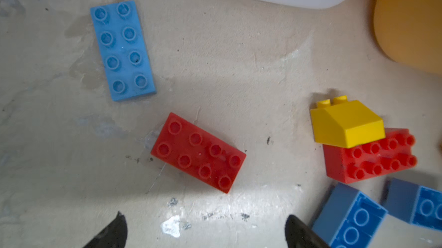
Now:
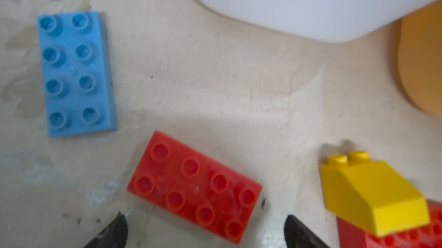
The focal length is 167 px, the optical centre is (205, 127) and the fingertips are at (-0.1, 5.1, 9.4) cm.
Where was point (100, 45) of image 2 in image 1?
[139, 28]
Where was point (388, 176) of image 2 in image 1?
[358, 109]
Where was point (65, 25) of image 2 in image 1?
[113, 14]
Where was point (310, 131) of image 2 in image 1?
[302, 83]
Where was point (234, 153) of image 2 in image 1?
[245, 105]
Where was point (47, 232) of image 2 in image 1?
[117, 169]
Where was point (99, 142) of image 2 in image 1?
[145, 103]
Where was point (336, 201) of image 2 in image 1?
[322, 134]
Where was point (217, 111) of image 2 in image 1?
[230, 73]
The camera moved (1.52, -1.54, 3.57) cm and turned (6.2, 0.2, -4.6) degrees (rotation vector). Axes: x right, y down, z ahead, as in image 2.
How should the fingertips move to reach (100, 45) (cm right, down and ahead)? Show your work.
Same point in image 1: (139, 28)
Lens distortion: small
Without the rotation = (139, 28) rotated by (-6.2, -0.2, 4.6) degrees = (149, 46)
Parallax in x = 149 - 100 = 49 px
Pixels from centre = 149 - 205 = -56 px
Depth = (focal length * move right - pixels from centre * move ahead) / parallax = (167 * 1.52 - (-56) * 3.57) / 49 = (253.84 - (-199.92)) / 49 = 453.76 / 49 = 9.3 cm
Right of the camera ~ -5.8 cm
Down from the camera ~ -4.2 cm
From the fingertips = (right, down, depth) - fingertips = (-5.8, -4.2, 9.3) - (-0.1, 5.1, 9.4) = (-5.7, -9.3, -0.1) cm
Between the fingers? no
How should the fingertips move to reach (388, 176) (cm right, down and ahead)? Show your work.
Same point in image 1: (358, 109)
Lens distortion: small, but non-square pixels can throw off triangulation
Depth ~ 9.6 cm
Right of the camera ~ 10.5 cm
Down from the camera ~ 2.6 cm
From the fingertips = (right, down, depth) - fingertips = (10.5, 2.6, 9.6) - (-0.1, 5.1, 9.4) = (10.6, -2.5, 0.2) cm
Between the fingers? no
